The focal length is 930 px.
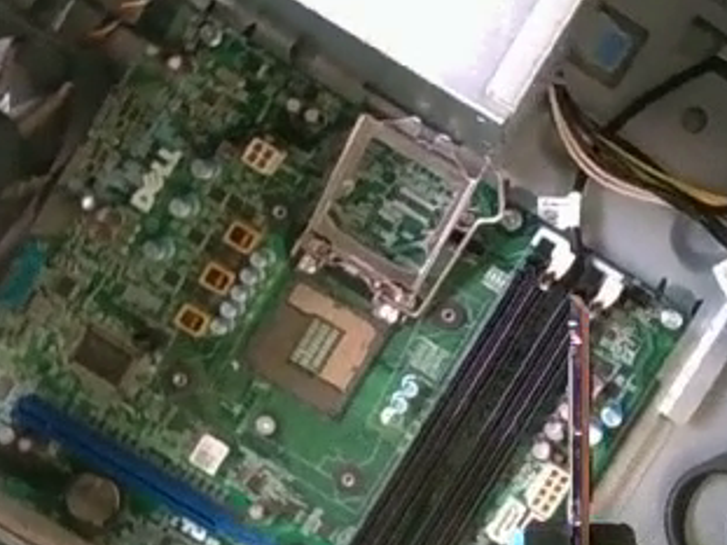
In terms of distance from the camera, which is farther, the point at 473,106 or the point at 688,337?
the point at 688,337

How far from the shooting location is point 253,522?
1.215 ft

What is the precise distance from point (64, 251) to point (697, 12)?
261 millimetres

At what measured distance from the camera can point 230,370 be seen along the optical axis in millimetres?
368

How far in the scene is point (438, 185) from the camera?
352 mm

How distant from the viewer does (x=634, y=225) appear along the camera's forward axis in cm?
35.2

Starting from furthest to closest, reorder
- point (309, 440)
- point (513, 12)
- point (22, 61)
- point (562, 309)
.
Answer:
point (309, 440) → point (562, 309) → point (22, 61) → point (513, 12)

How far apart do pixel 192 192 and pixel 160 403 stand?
3.24 inches

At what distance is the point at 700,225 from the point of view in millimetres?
349

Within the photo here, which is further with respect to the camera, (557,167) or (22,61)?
(557,167)

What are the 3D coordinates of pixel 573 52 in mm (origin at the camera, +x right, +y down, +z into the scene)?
(81, -85, 352)

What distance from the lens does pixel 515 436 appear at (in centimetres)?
34.7

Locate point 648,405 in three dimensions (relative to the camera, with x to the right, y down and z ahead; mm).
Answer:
(113, 53, 354)

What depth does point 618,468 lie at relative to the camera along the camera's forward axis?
1.175 feet

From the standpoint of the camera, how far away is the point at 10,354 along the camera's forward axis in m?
0.38

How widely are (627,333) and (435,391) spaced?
0.08 metres

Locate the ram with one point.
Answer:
[578, 408]

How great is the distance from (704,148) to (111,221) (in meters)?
0.23
